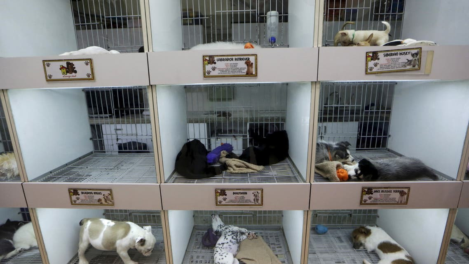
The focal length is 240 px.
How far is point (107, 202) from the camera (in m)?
1.273
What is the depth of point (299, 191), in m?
1.243
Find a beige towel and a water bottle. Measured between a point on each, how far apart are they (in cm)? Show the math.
Beige towel: at (238, 165), depth ≈ 145.5 cm
Water bottle: at (272, 27), depth ≈ 152.2 cm
Offset in the image plane ≈ 90.3 cm
Depth offset = 152.2 − 145.5 = 6.7 cm
Distance = √(offset in the image plane² + depth offset²) = √(90.3² + 6.7²) = 90.5 cm
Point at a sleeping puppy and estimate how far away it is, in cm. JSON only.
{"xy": [390, 170], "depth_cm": 129.9}
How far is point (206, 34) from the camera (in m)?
1.579
